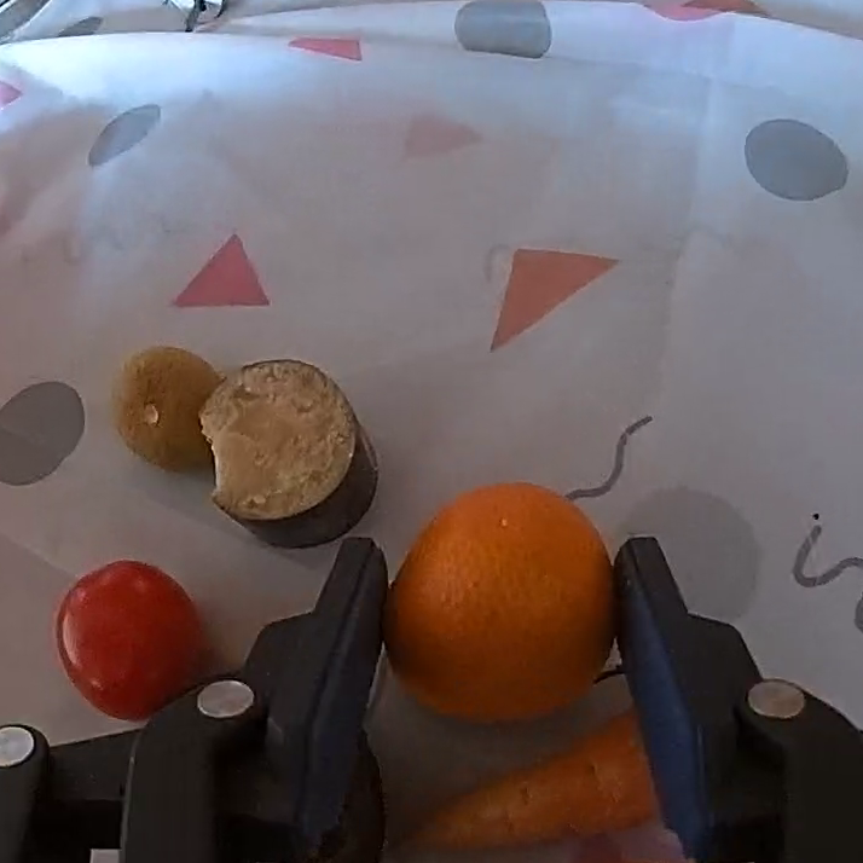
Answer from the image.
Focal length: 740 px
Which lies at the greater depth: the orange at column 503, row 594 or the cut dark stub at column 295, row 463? cut dark stub
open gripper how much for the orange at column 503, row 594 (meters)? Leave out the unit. 0.035
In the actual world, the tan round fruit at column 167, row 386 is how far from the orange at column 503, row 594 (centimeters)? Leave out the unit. 8.3
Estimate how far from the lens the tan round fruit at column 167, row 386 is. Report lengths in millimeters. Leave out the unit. 142
